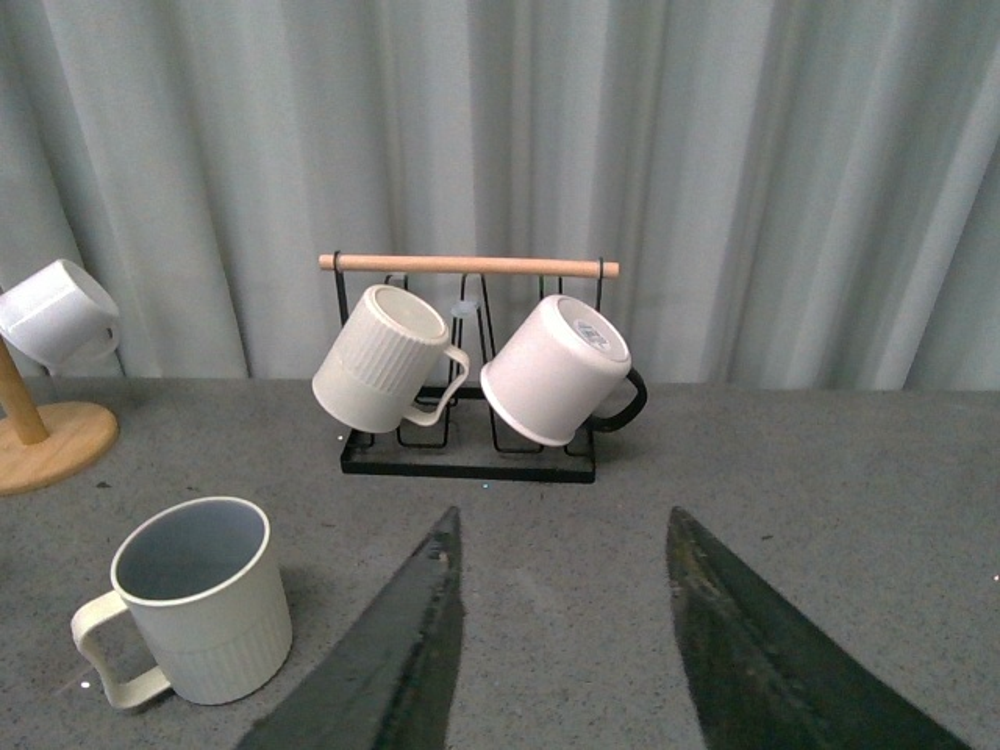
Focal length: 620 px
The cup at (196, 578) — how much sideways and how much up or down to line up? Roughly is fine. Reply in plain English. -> I'd say 8 inches left and 9 inches down.
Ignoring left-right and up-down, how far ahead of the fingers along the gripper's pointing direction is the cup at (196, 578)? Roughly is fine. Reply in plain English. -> Roughly 8 inches.
